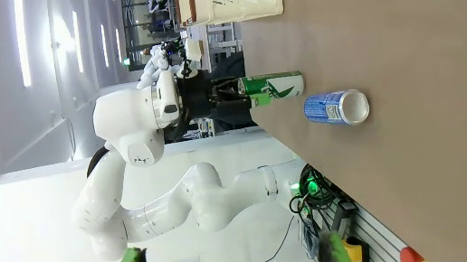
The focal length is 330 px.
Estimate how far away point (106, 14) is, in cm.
530.9
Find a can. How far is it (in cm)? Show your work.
Position in the image: (347, 107)
Endpoints: (336, 92), (336, 123)
Apparent size = 123 - 92 = 31 px
Actual size ≈ 4.6 cm
Distance = focal length * actual size / apparent size = 330 * 4.6 / 31 = 49.0 cm
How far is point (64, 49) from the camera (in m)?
3.708
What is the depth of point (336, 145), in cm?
58.1
